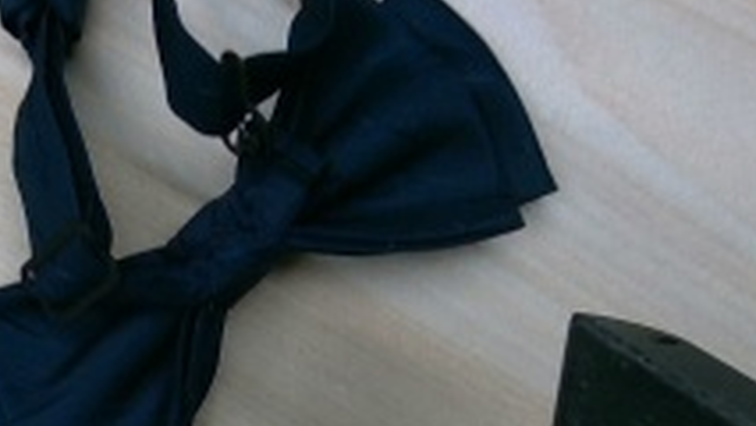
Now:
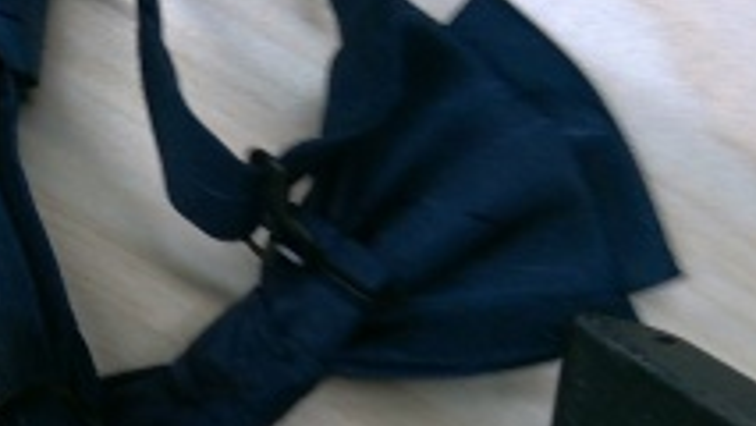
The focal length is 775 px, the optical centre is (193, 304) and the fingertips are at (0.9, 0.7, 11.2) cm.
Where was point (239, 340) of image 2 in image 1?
[218, 214]
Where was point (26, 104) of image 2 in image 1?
[70, 55]
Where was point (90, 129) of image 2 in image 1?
[116, 78]
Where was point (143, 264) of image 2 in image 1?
[150, 179]
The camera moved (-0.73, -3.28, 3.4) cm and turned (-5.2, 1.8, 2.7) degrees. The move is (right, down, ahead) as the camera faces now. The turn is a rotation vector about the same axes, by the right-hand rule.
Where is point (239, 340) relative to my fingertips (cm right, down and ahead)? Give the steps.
Match in image 1: (218, 214)
Lens distortion: small
Without the rotation = (218, 214) rotated by (5.2, -1.8, -2.7) degrees = (188, 141)
Shift in y = 141 - 340 = -199 px
Pixels from centre = 141 - 304 = -163 px
Depth = (focal length * move down - pixels from centre * move ahead) / shift = (775 * (-3.28) - (-163) * 3.4) / (-199) = (-2542 - (-554.2)) / (-199) = -1987.8 / (-199) = 10.0 cm
Right of the camera = (x - centre x) * depth / focal length = (239 - 193) * 10.0 / 775 = 0.6 cm
Down from the camera = (y - centre y) * depth / focal length = (340 - 304) * 10.0 / 775 = 0.5 cm
Offset = (right, down, depth) - fingertips = (0.6, 0.5, 10.0) - (0.9, 0.7, 11.2) = (-0.3, -0.2, -1.2) cm
Would the fingertips close on that exact spot? yes
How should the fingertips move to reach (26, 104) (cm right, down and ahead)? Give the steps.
Match in image 1: (70, 55)
Lens distortion: small
Without the rotation = (70, 55) rotated by (5.2, -1.8, -2.7) degrees = (26, -20)
Shift in y = -20 - 104 = -124 px
Pixels from centre = -20 - 304 = -324 px
Depth = (focal length * move down - pixels from centre * move ahead) / shift = (775 * (-3.28) - (-324) * 3.4) / (-124) = (-2542 - (-1101.6)) / (-124) = -1440.4 / (-124) = 11.6 cm
Right of the camera = (x - centre x) * depth / focal length = (26 - 193) * 11.6 / 775 = -2.5 cm
Down from the camera = (y - centre y) * depth / focal length = (104 - 304) * 11.6 / 775 = -3.0 cm
Offset = (right, down, depth) - fingertips = (-2.5, -3.0, 11.6) - (0.9, 0.7, 11.2) = (-3.4, -3.7, 0.4) cm
Would the fingertips close on that exact spot? no
